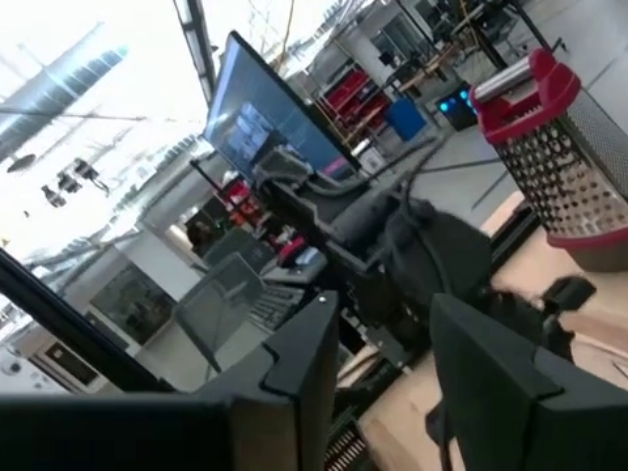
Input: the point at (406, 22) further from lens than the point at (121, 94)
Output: yes
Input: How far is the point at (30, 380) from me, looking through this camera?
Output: 4.12 metres
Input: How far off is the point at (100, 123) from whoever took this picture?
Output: 4.28 metres
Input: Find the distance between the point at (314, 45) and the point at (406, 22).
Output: 1.16 metres
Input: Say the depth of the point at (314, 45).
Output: 5.08 metres
